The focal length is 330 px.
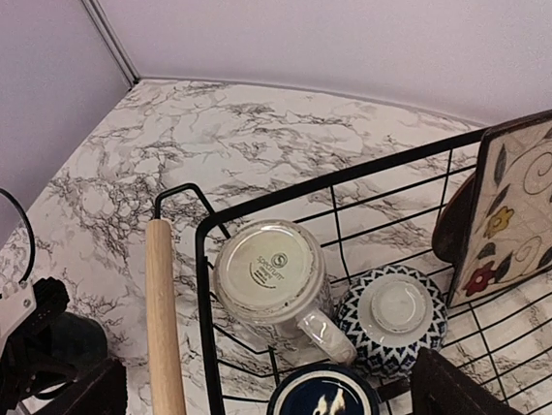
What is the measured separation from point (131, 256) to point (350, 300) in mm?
327

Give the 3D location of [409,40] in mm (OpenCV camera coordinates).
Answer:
(199, -247, 428)

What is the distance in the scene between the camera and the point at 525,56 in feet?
1.12

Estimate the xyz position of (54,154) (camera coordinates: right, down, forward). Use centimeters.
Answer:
(-54.9, -13.4, 69.9)

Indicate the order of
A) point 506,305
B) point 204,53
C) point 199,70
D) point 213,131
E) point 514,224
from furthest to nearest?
1. point 199,70
2. point 204,53
3. point 213,131
4. point 506,305
5. point 514,224

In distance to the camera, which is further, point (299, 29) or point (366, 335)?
point (299, 29)

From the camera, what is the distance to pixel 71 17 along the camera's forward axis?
2.020ft

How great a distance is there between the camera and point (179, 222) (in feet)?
1.56

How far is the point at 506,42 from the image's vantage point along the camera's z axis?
0.34 metres

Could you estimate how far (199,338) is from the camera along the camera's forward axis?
367mm

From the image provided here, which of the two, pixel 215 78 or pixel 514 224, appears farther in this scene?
pixel 215 78

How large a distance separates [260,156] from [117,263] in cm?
27.3

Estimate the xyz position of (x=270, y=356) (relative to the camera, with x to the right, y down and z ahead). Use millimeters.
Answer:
(-5, 153, 322)

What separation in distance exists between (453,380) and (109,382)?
0.10 meters

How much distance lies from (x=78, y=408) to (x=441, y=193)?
439 millimetres

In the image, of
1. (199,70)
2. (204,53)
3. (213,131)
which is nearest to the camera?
(213,131)

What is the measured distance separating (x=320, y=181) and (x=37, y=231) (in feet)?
1.94

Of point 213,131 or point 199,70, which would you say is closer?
point 213,131

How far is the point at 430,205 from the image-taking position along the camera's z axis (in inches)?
15.74

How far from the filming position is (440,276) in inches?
13.62

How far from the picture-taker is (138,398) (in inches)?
13.15

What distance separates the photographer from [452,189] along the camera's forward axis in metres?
0.40

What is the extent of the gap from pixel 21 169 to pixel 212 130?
489 millimetres
